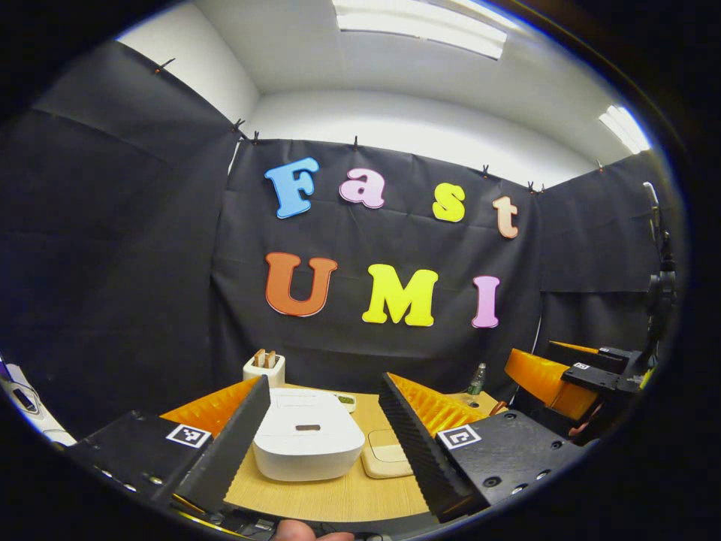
Pick the farther one: the white rice cooker seen at (x=307, y=445) or the white chopstick holder seen at (x=263, y=368).

The more distant is the white chopstick holder.

Pick the farther one: pixel (x=294, y=216) or pixel (x=149, y=344).

The more distant is pixel (x=294, y=216).

Pick the farther one: pixel (x=208, y=426) or pixel (x=368, y=412).

The more distant is pixel (x=368, y=412).

At what distance from the camera does pixel (x=364, y=273) appear? Round it.

Maybe 1.04 m.

If I'm looking through this camera, how far away is pixel (x=409, y=224)? Round it.

Maybe 1.08 m.

Give me the range from the camera to pixel (x=493, y=248). Round it.

1.04 m.

